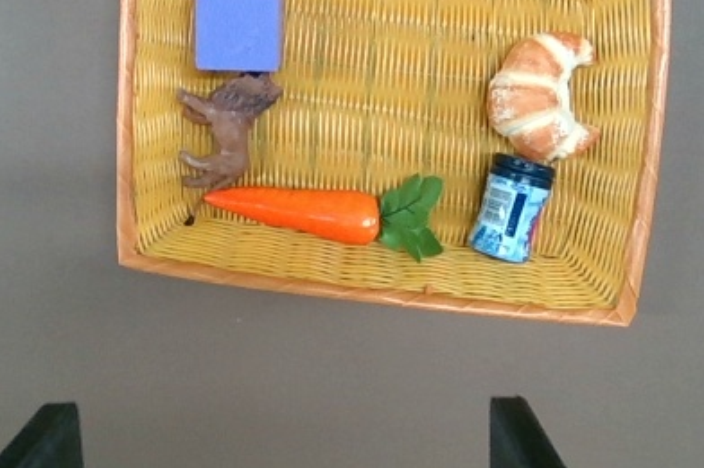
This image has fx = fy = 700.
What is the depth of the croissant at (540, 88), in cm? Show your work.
Physical size ≈ 9.5 cm
Edges: (537, 35), (545, 161)
Size in the image = √((545 − 537)² + (161 − 35)²) = 126 px
Distance = focal length × physical size ÷ size in the image = 700 × 9.5 ÷ 126 = 52.8 cm
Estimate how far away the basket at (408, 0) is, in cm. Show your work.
Physical size ≈ 39.4 cm
Edges: (120, 82), (662, 130)
Size in the image = √((662 − 120)² + (130 − 82)²) = 544 px
Distance = focal length × physical size ÷ size in the image = 700 × 39.4 ÷ 544 = 50.7 cm
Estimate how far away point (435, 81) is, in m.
0.56
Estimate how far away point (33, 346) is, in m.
0.60
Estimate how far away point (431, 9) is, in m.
0.56
